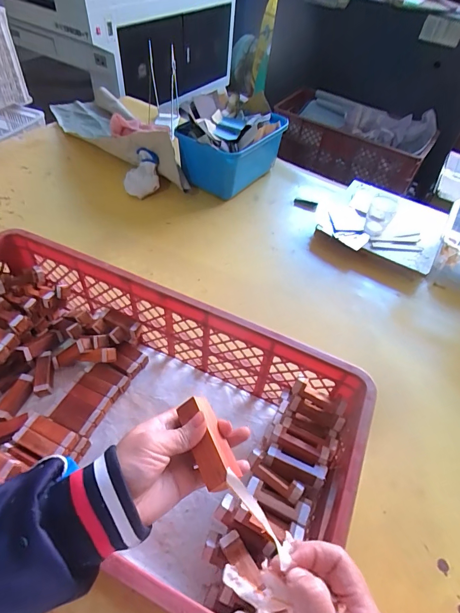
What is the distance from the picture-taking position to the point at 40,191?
978mm

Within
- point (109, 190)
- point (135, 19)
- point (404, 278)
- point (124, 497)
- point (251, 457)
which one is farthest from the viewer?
point (135, 19)

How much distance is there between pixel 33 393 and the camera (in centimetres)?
58.7

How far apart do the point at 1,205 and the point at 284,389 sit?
0.859 m

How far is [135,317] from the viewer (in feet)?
2.046

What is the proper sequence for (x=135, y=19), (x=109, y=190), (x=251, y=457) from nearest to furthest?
(x=251, y=457) → (x=109, y=190) → (x=135, y=19)

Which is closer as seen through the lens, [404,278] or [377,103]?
[404,278]

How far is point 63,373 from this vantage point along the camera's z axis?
2.041 ft

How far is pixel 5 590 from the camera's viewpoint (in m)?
0.224

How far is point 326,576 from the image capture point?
9.04 inches

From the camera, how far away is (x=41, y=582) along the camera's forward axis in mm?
230

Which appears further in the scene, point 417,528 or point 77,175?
point 77,175

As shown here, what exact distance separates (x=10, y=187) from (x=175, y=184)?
17.33 inches

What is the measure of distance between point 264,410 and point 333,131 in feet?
3.903

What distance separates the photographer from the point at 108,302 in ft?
2.073

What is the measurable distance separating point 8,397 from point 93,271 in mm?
241

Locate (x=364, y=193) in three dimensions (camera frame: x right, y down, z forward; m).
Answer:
(0.386, -0.324, 1.016)

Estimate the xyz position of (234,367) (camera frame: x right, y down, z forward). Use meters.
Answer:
(0.007, 0.105, 0.605)

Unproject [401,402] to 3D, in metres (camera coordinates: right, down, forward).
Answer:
(0.321, 0.180, 0.666)

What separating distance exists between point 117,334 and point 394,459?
513 millimetres

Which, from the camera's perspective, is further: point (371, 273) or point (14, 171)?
point (14, 171)

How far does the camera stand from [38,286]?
64.6 cm

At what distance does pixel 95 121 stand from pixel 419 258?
3.732 ft
